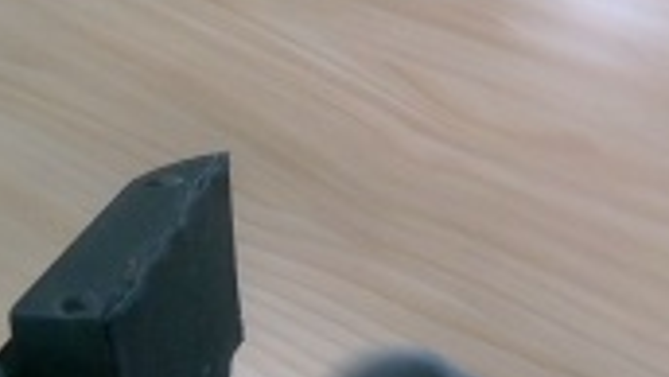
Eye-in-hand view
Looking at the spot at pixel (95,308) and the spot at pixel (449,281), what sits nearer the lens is the spot at pixel (95,308).
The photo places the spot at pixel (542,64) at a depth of 35.7 centimeters.
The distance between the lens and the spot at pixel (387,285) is 26.7 centimeters.
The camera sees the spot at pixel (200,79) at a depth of 36.7 centimeters.
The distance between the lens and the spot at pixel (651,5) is 38.7 centimeters.
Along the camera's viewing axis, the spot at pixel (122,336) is 7.2 centimeters out.
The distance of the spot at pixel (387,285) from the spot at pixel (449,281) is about 2.0 centimeters.
